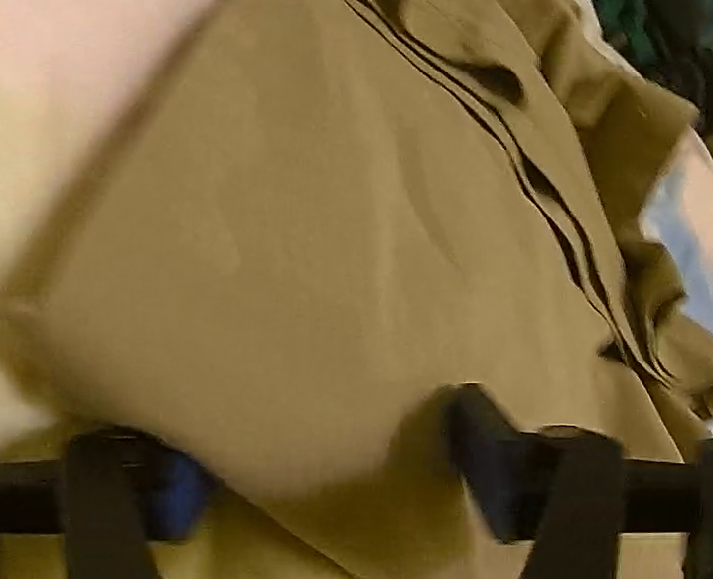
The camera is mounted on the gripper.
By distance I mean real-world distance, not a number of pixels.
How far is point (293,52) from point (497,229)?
71 mm

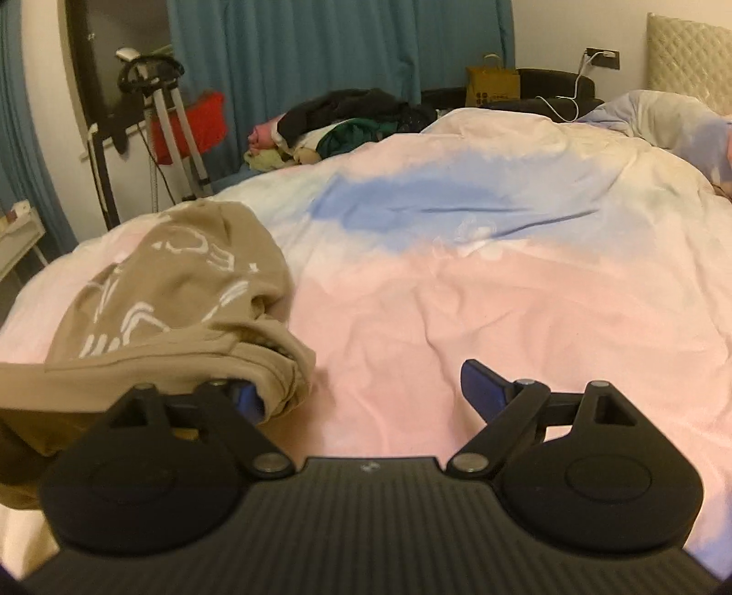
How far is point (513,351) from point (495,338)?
19 mm

